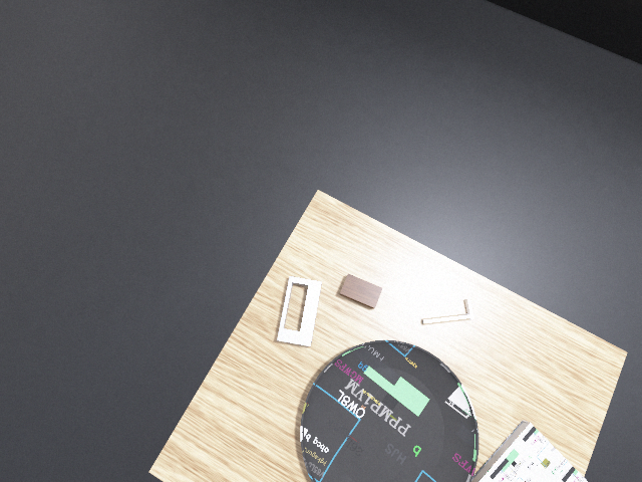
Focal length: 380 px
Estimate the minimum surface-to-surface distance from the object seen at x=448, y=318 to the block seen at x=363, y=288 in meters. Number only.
0.07
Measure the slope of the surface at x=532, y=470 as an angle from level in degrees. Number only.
0
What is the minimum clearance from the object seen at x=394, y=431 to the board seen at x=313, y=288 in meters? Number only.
0.03
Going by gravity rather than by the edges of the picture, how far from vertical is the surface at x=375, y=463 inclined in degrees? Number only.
90
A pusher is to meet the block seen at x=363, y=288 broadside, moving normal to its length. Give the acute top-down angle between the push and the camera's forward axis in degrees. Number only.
23
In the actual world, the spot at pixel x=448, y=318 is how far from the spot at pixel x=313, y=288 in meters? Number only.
0.19
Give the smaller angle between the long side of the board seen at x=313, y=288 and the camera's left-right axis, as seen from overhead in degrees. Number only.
80
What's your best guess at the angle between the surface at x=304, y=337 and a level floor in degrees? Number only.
0
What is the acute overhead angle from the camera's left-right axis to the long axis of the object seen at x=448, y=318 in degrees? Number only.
6
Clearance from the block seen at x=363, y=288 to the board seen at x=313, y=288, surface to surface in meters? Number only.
0.03
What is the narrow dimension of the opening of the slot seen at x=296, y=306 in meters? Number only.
0.02
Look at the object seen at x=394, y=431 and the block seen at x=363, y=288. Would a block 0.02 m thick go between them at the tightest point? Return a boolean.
true
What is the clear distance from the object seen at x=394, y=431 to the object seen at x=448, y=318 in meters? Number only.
0.04
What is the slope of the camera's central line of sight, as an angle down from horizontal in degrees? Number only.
76
